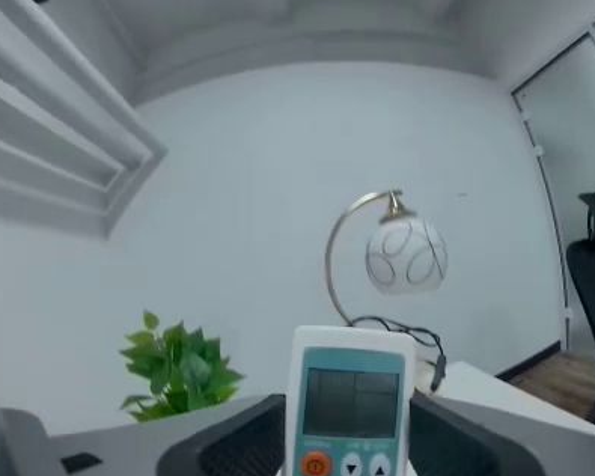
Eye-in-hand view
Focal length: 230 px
In the real scene, point (277, 273) and the orange button at (315, 466) are separated by 3.9 feet, point to point.
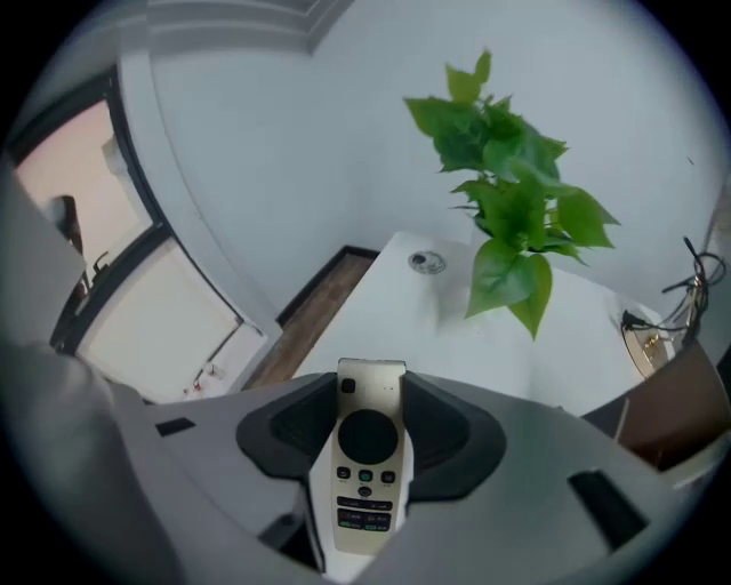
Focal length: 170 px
In the real scene, point (404, 166) and point (271, 275) are separated by 3.5 feet, point to point.
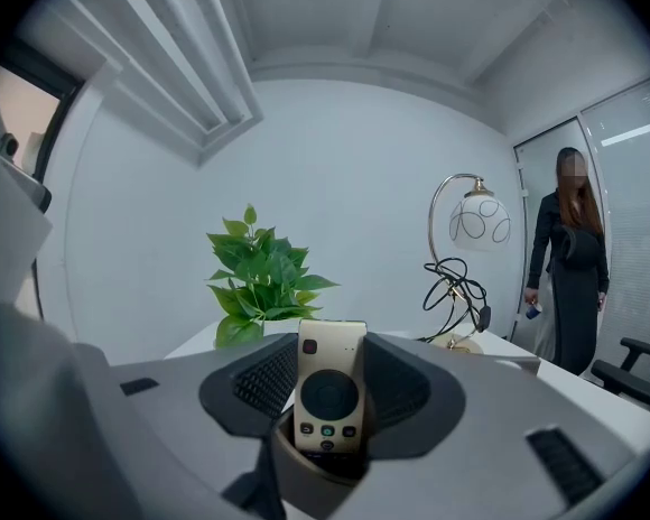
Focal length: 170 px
In the real scene, point (361, 100) and the gold remote control at (327, 392) are separated by 6.0 feet, point to point.
